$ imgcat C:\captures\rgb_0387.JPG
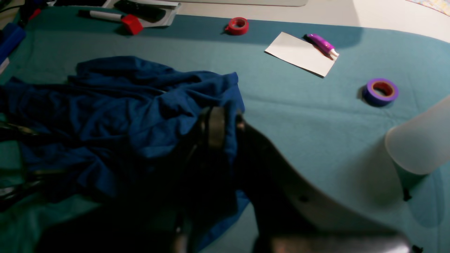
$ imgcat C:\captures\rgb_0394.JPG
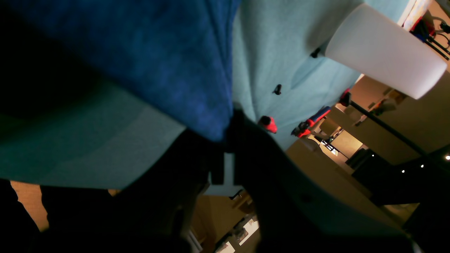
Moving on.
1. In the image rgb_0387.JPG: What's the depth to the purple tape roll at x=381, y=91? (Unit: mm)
around 343 mm
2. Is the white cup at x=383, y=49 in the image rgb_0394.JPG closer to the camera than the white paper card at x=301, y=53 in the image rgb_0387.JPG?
yes
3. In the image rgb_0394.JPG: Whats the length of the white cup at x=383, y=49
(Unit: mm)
around 138 mm
